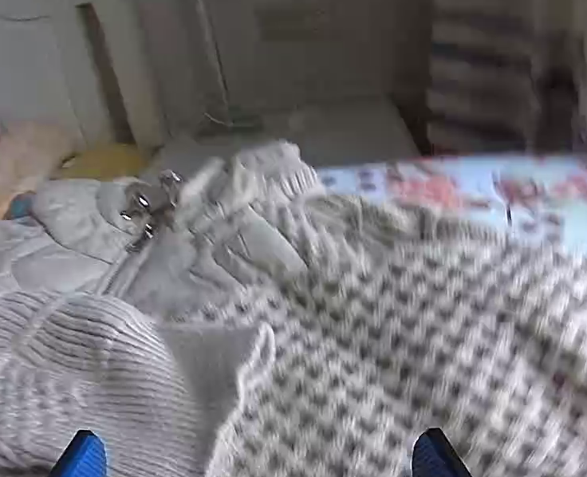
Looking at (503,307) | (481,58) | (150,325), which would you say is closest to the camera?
(503,307)

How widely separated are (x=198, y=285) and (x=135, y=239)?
101 millimetres

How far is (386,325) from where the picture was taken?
20.6 cm

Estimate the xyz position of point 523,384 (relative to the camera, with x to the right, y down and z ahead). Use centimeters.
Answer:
(8.7, 5.1, 16.5)

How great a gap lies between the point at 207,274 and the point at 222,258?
0.050 feet

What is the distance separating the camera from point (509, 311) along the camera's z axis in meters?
0.189

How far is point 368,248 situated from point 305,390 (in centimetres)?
11.6

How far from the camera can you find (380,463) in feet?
0.518

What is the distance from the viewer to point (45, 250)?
0.340 metres

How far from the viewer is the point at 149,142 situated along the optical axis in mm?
1140

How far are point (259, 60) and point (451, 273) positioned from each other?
95.8cm

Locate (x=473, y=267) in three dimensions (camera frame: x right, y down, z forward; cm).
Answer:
(8.1, 1.1, 21.3)

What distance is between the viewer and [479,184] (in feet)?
1.254

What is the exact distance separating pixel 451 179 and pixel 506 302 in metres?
0.218

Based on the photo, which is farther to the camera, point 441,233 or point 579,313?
point 441,233

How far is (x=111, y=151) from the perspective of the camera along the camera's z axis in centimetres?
109.2

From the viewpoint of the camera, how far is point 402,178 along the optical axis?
0.404 metres

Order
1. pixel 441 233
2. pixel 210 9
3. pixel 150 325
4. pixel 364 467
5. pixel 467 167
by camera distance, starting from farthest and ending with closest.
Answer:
pixel 210 9, pixel 467 167, pixel 441 233, pixel 150 325, pixel 364 467

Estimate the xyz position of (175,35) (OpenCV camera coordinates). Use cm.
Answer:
(-25.5, -47.0, 103.8)

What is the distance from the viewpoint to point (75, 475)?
3.41 inches

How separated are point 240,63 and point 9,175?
0.560 metres

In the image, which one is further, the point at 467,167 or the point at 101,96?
the point at 101,96

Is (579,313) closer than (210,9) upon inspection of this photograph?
Yes
